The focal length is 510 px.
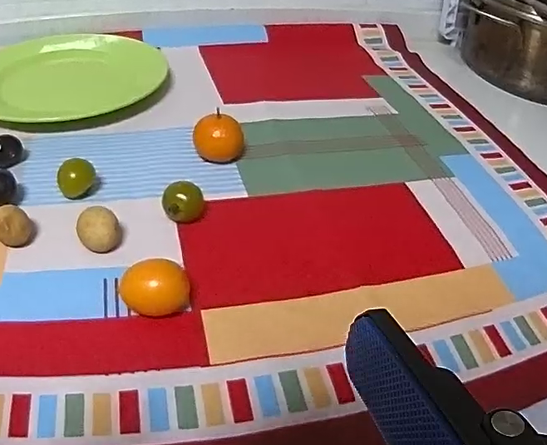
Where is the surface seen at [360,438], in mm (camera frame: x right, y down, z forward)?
(47, 104, 233)

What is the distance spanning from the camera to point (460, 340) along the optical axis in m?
0.289

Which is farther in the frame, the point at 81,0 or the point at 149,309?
the point at 81,0

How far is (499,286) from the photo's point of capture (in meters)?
0.327

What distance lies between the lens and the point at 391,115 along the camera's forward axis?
1.654 ft

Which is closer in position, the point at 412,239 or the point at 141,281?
the point at 141,281

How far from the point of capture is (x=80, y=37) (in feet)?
1.790

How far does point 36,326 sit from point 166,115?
0.843 ft

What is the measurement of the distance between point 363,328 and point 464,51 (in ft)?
2.147

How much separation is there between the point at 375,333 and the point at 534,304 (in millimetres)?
267

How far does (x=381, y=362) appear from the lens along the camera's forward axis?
0.102m

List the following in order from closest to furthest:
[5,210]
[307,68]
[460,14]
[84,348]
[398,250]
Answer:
[84,348], [5,210], [398,250], [307,68], [460,14]

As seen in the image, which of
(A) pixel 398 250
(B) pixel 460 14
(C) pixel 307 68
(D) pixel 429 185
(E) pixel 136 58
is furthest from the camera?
(B) pixel 460 14

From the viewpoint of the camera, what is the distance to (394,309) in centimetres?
30.4

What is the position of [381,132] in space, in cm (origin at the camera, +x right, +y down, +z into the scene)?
(10.5, -8.1, 47.3)

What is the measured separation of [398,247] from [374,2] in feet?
1.484

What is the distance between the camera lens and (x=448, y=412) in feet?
0.267

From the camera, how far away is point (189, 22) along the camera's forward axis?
1.972 ft

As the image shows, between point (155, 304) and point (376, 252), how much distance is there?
0.505 ft

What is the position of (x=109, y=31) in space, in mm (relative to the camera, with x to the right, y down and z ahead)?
(-196, -236, 574)

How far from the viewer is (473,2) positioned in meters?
0.597

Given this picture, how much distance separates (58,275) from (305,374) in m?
0.156

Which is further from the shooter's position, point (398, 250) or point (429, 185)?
point (429, 185)
